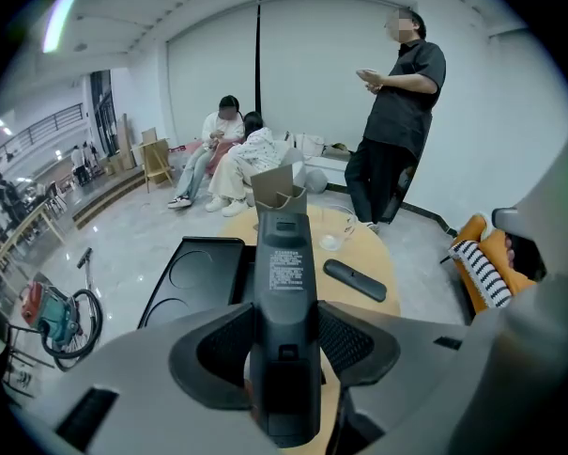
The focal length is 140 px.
<question>depth check: the dark remote control at pixel (356,280) beyond point (383,166)? Return a boolean.</question>
<answer>False</answer>
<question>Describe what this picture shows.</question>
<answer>A gripper holds a dark device over a round wooden table in a bright room, with two people sitting in the background and another person in dark clothes standing by the wall.</answer>
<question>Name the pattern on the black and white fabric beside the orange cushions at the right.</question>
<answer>Zigzag stripes</answer>
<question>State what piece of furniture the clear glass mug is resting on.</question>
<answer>The round wooden table</answer>
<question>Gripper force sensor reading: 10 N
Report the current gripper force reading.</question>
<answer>The gripper force sensor reads 10 N.</answer>
